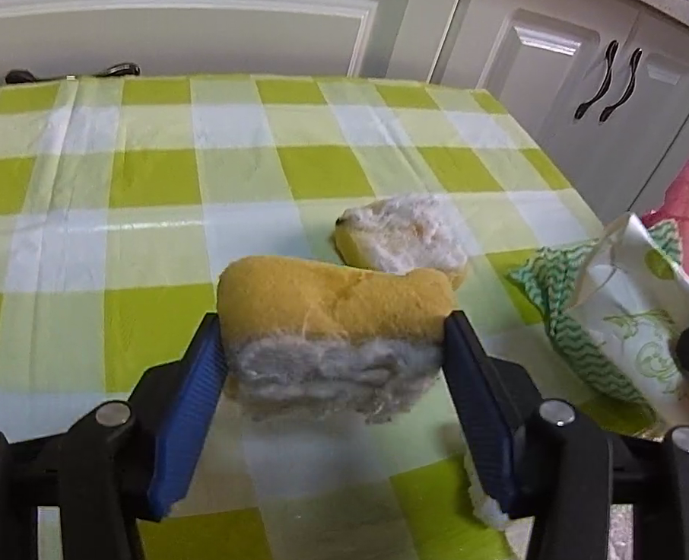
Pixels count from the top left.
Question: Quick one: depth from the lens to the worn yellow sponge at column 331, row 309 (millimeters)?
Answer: approx. 117 millimeters

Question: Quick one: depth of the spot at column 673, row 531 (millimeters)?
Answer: approx. 54 millimeters

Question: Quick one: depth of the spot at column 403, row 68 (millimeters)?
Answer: approx. 449 millimeters

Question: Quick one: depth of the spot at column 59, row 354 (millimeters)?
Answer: approx. 189 millimeters

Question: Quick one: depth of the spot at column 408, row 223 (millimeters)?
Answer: approx. 257 millimeters

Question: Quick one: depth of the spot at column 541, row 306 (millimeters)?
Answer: approx. 276 millimeters

